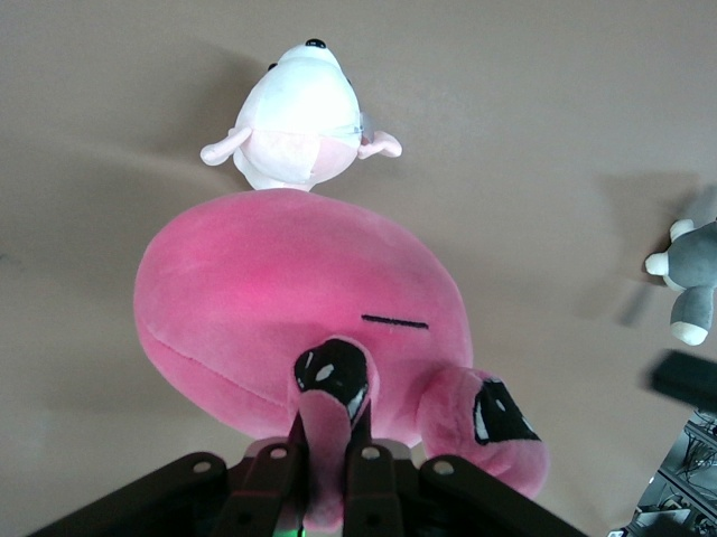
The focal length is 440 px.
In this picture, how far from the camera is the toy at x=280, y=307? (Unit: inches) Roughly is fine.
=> Its depth is about 7 inches.
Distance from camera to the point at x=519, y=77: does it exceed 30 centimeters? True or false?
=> True.
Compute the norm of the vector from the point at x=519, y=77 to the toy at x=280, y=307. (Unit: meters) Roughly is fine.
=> Estimated: 0.52 meters.
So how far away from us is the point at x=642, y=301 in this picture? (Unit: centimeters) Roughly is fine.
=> The point at x=642, y=301 sits about 81 centimeters away.
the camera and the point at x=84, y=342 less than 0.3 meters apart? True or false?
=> False.
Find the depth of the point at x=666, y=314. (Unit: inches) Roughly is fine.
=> 33 inches from the camera.
